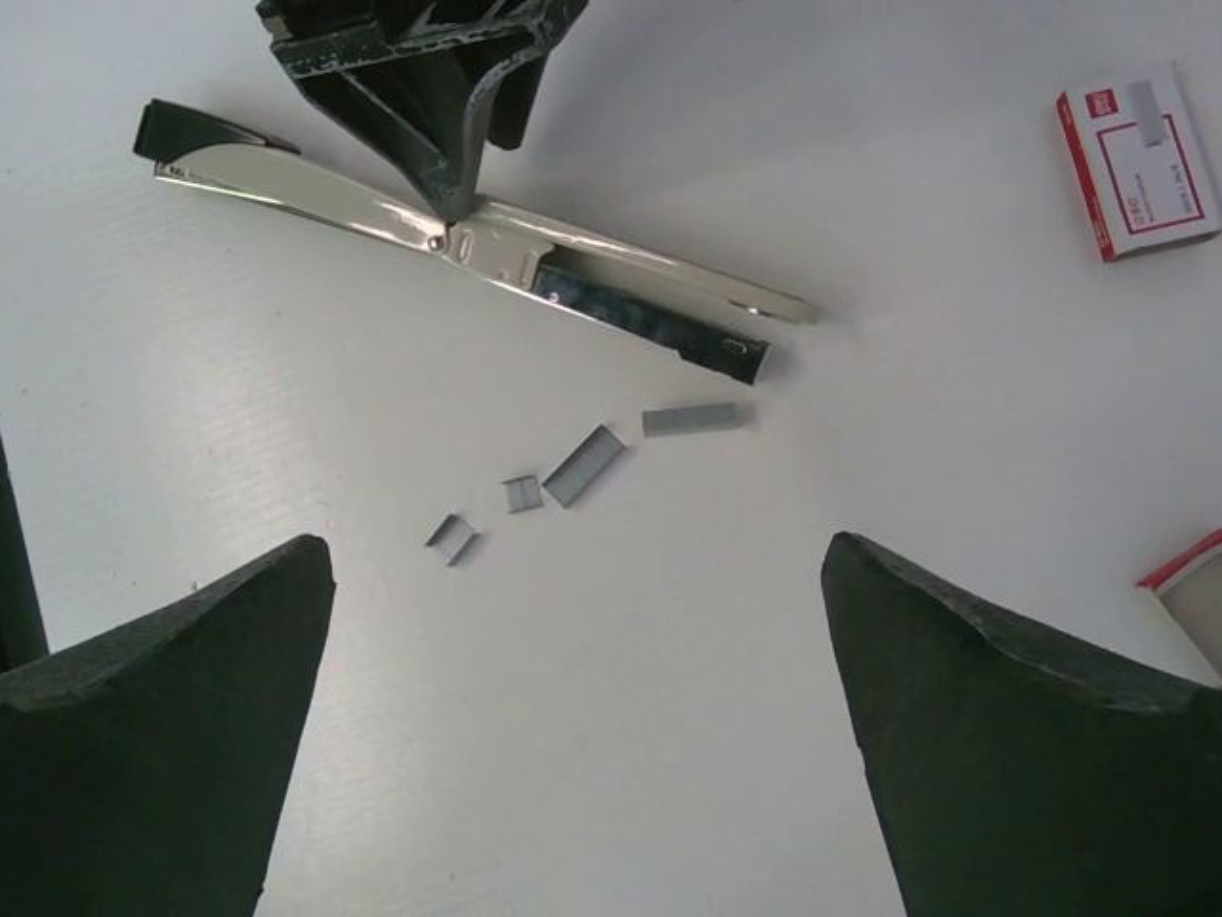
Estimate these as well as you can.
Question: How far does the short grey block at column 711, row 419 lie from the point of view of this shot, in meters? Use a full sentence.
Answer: In camera coordinates, the short grey block at column 711, row 419 has a depth of 0.318 meters.

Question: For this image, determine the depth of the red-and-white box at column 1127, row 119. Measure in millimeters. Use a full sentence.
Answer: The estimated depth of the red-and-white box at column 1127, row 119 from the camera is 304 millimeters.

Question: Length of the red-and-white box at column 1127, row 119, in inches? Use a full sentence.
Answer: The real-world length of the red-and-white box at column 1127, row 119 comes to approximately 2.6 inches.

